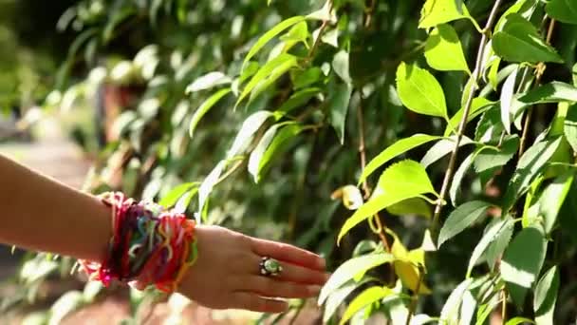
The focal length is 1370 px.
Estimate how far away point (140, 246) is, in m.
1.440
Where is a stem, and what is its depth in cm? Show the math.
Pixel: (364, 182)
Edges: (361, 95), (393, 272)
Apparent span = √((393 - 361)² + (272 - 95)²) = 180 px
Physical span ≈ 20.2 cm
Distance from the camera = focal length · physical span / apparent span = 1370 · 20.2 / 180 = 153.7 cm
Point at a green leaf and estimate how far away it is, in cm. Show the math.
Pixel: (392, 191)
Edges: (337, 238), (423, 168)
Apparent span = √((423 - 337)² + (238 - 168)²) = 111 px
Physical span ≈ 10.7 cm
Distance from the camera = focal length · physical span / apparent span = 1370 · 10.7 / 111 = 132.1 cm
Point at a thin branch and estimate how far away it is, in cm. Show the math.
Pixel: (537, 83)
Edges: (519, 156), (552, 19)
Apparent span = √((552 - 519)² + (156 - 19)²) = 141 px
Physical span ≈ 14.6 cm
Distance from the camera = focal length · physical span / apparent span = 1370 · 14.6 / 141 = 141.9 cm
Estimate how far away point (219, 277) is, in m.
1.481
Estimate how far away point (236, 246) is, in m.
1.498
